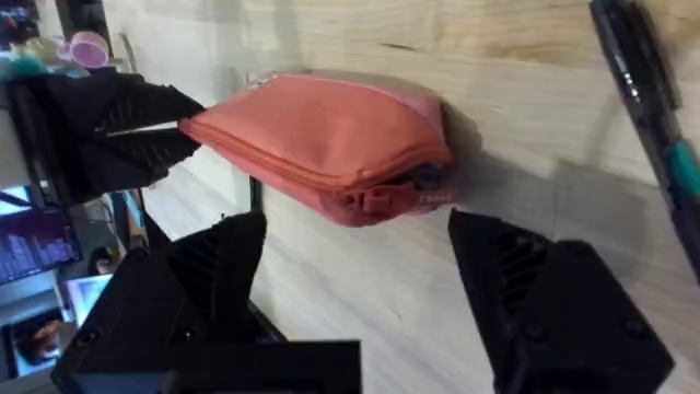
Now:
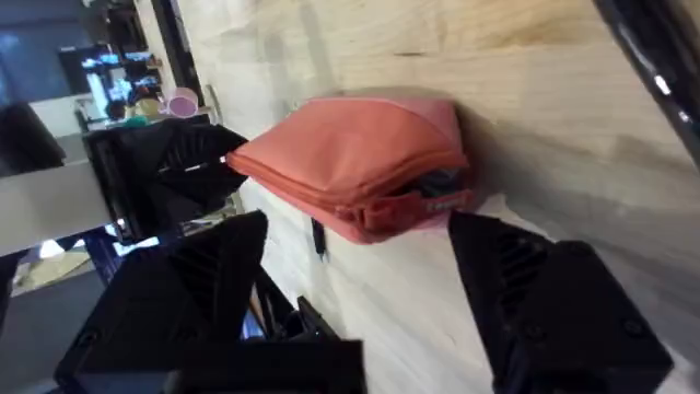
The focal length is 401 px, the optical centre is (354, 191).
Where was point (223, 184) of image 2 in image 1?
[172, 152]
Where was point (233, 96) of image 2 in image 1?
[158, 52]
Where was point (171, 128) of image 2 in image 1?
[116, 84]
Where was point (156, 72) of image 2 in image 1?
[33, 4]
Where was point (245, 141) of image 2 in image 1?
[202, 108]
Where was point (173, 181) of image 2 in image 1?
[112, 143]
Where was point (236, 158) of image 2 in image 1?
[197, 125]
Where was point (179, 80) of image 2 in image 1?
[66, 19]
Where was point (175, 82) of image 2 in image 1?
[60, 21]
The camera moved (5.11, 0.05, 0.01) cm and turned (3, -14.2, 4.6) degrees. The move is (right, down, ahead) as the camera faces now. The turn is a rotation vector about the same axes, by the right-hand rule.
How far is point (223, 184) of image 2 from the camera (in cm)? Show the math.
Match in image 1: (172, 152)
Lens distortion: small
Corrected for the turn = (172, 152) rotated by (-3, 14.2, -4.6) degrees = (281, 185)
Disparity in x = 281 − 223 = 58 px
Pixels from centre = 281 − 354 = -73 px
Depth = (focal length × move right − pixels from centre × move ahead) ÷ disparity = (401 × 5.11 − (-73) × 0.01) ÷ 58 = (2049.11 − (-0.73)) ÷ 58 = 2049.84 ÷ 58 = 35.3 cm
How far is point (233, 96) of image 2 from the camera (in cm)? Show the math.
Match in image 1: (158, 52)
Lens distortion: small
Corrected for the turn = (158, 52) rotated by (-3, 14.2, -4.6) degrees = (263, 96)
Disparity in x = 263 − 233 = 30 px
Pixels from centre = 263 − 354 = -91 px
Depth = (focal length × move right − pixels from centre × move ahead) ÷ disparity = (401 × 5.11 − (-91) × 0.01) ÷ 30 = (2049.11 − (-0.91)) ÷ 30 = 2050.02 ÷ 30 = 68.3 cm
